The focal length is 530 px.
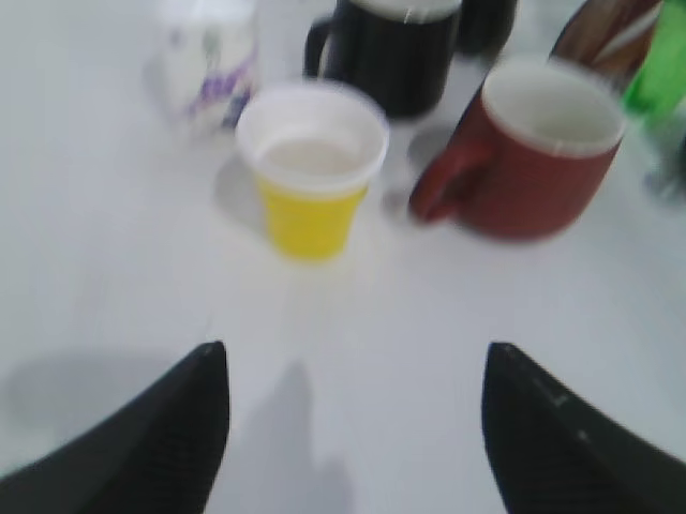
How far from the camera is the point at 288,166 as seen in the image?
0.262m

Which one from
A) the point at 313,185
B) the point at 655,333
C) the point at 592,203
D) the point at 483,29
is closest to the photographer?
the point at 313,185

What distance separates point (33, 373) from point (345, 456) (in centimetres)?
15.1

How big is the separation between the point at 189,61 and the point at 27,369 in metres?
0.180

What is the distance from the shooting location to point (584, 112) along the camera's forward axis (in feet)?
0.990

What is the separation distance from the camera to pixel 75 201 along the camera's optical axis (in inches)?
12.31

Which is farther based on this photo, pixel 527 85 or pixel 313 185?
pixel 527 85

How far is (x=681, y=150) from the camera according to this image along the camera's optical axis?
395 mm

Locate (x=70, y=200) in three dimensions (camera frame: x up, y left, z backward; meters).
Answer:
(0.023, 0.161, -0.313)

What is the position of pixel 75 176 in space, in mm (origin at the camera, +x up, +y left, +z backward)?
(38, 163, -324)

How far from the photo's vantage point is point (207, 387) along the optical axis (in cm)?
10.3

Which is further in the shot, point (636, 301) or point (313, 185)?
point (636, 301)

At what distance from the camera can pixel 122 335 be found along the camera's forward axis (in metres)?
0.265

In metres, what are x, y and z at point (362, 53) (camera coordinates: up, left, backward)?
(0.122, -0.013, -0.346)

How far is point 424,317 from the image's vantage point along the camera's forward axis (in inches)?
11.38

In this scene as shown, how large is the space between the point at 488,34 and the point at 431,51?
11.0cm

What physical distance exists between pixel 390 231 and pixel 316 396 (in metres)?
0.114

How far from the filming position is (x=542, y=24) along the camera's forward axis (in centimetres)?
50.2

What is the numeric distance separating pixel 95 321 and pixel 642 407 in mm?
280

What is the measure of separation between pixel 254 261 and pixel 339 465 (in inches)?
4.67

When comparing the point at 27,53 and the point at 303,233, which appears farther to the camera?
the point at 27,53

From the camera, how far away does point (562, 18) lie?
512 millimetres

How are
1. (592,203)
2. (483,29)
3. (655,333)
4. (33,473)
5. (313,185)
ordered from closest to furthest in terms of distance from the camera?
(33,473) → (313,185) → (655,333) → (592,203) → (483,29)
